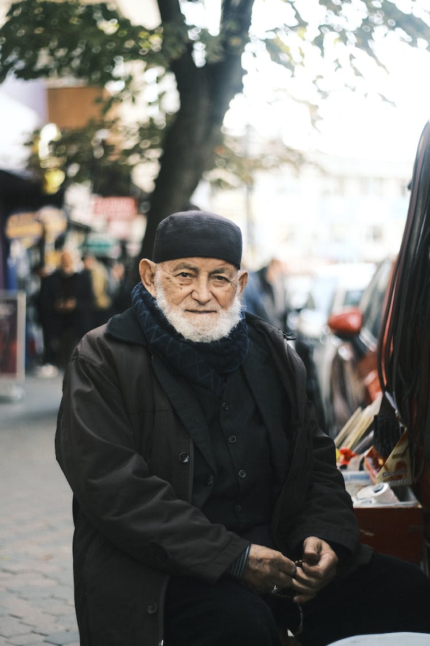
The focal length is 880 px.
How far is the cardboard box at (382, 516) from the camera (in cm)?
313.1
